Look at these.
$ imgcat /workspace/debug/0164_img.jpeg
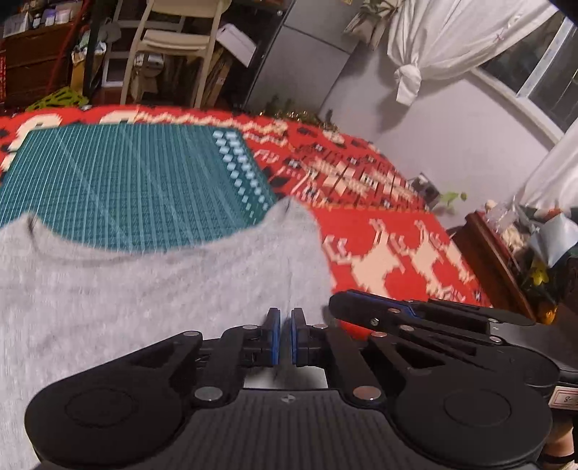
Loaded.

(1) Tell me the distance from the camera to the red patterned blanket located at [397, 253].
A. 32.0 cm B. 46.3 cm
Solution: A
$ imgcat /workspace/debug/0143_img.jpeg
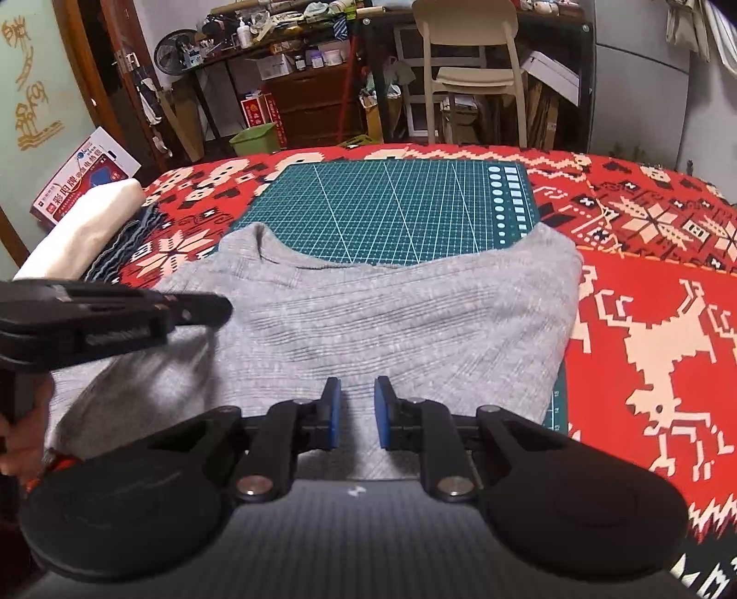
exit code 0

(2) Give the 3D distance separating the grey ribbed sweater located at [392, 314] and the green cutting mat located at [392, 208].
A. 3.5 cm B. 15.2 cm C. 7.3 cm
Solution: B
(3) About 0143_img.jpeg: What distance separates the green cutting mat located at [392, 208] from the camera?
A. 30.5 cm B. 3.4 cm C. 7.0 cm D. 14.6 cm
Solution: A
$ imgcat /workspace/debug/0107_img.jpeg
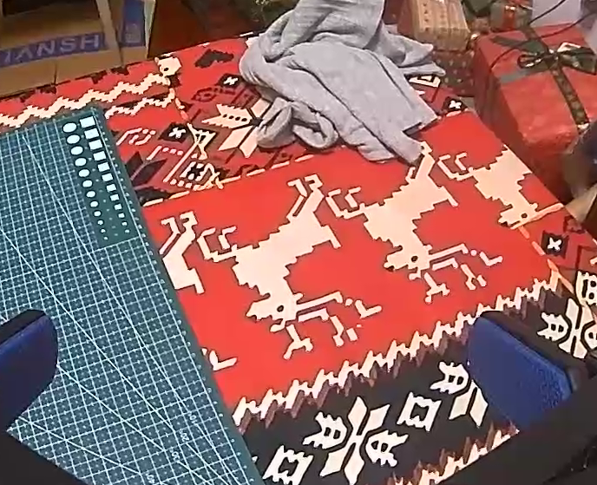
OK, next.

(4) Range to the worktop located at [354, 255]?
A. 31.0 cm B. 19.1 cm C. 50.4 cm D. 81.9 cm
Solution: C
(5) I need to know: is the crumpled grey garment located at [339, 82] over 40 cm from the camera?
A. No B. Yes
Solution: B
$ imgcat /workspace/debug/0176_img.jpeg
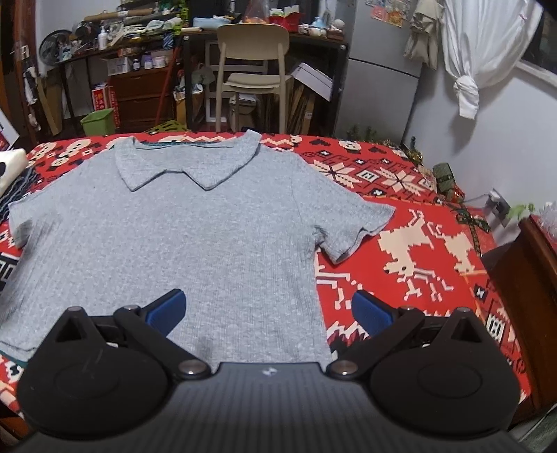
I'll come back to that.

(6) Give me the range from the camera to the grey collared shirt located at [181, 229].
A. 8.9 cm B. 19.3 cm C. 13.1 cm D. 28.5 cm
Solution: D
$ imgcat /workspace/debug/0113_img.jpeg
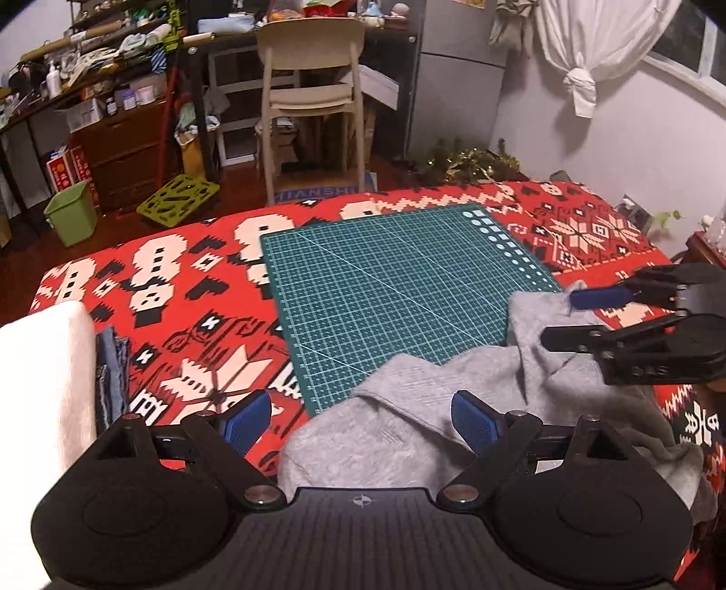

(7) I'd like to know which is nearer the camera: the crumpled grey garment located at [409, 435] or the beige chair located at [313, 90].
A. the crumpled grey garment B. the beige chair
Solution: A
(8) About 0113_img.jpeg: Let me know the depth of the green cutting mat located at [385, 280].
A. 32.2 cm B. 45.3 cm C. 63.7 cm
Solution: A
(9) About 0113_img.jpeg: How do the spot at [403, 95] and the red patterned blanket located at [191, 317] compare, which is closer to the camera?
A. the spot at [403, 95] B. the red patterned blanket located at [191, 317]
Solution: B
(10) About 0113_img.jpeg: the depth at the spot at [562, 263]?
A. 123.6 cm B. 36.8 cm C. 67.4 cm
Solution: B
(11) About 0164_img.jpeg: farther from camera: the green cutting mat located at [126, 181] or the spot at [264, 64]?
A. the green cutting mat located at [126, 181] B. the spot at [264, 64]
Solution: B
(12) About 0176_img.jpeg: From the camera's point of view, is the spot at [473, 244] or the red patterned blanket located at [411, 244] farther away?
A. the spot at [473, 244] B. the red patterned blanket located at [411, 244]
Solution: A
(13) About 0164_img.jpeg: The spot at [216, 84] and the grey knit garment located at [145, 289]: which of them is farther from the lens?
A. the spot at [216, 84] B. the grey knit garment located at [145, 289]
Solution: A
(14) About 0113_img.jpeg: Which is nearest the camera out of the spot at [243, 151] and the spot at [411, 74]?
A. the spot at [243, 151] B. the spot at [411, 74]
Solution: B
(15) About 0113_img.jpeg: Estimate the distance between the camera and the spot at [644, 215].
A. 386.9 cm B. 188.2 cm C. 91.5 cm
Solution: C
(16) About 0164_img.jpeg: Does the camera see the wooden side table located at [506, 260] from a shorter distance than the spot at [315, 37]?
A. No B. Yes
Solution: B
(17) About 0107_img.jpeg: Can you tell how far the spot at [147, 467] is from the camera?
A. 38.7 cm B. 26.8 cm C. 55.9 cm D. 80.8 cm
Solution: A
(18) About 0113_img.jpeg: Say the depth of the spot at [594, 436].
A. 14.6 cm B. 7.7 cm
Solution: B
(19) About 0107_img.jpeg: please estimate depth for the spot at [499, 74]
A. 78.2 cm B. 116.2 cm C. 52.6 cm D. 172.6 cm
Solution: B
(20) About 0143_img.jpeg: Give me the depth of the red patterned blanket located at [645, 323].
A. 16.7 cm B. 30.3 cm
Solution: A
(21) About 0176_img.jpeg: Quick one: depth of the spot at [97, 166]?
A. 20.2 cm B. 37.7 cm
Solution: B
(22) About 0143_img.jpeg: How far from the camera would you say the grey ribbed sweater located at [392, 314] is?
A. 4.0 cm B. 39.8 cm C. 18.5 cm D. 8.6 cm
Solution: C
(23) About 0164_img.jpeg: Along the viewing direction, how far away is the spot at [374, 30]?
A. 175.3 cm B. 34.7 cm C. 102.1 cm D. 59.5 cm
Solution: C
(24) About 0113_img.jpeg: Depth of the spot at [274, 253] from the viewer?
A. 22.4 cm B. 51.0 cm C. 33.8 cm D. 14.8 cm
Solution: C
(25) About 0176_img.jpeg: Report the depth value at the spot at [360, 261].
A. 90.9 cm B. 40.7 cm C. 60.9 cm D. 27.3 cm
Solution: D
